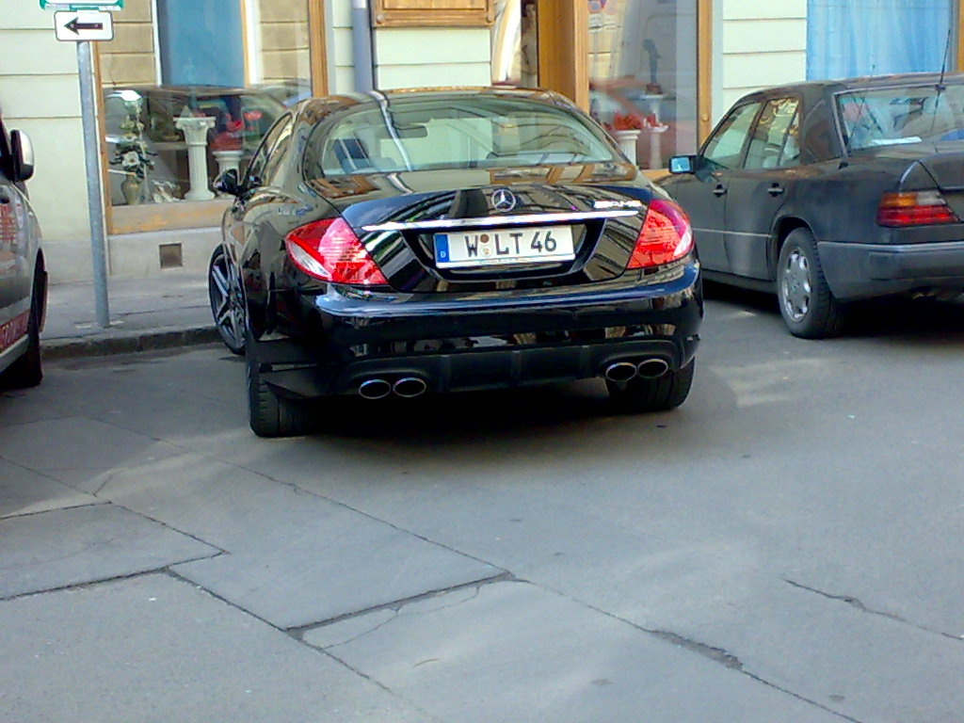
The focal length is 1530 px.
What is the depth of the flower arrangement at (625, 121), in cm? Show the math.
Endpoints: (611, 122), (643, 122)
Actual span ≈ 34.0 cm
Span in the image = 643 - 611 = 32 px
Depth = focal length × actual span / span in the image = 1530 × 34.0 / 32 = 1625.6 cm
